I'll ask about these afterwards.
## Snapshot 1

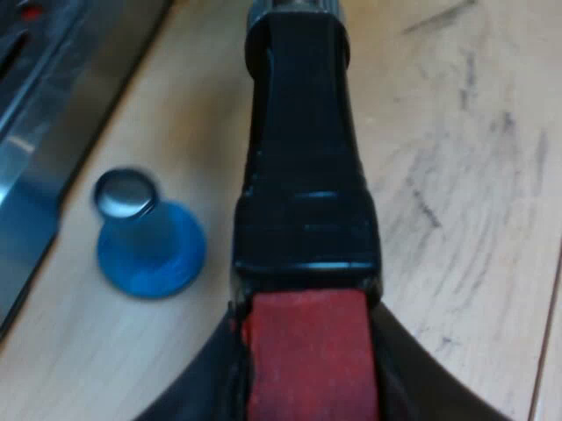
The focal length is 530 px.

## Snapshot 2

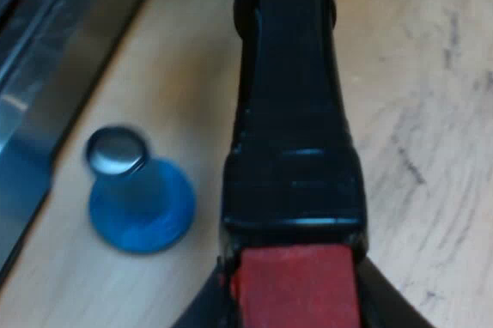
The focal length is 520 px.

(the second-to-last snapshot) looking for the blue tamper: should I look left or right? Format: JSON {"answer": "left"}
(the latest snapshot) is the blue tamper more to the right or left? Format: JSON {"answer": "left"}
